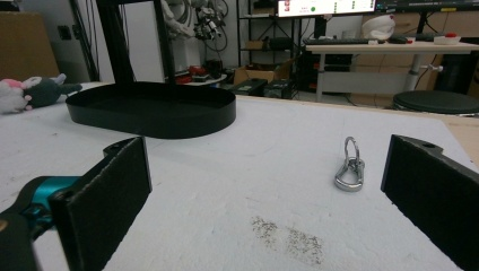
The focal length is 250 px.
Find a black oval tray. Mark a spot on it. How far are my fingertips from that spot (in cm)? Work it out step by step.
Where the fingertips would meet: at (258, 153), depth ≈ 11.2 cm
Black oval tray: at (151, 106), depth ≈ 44.4 cm
Forward = object depth - fingertip depth = 44.4 - 11.2 = 33.2 cm
Right of the fingertips ≈ -16.7 cm
Down from the fingertips ≈ -6.1 cm
Straight-line distance = √(forward² + right² + down²) = √(33.2² + (-16.7)² + (-6.1)²) = 37.7 cm
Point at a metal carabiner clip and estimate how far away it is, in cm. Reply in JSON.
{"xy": [350, 166], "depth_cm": 24.0}
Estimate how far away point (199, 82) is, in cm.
283.7
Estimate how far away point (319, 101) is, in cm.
180.7
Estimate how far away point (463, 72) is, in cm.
198.6
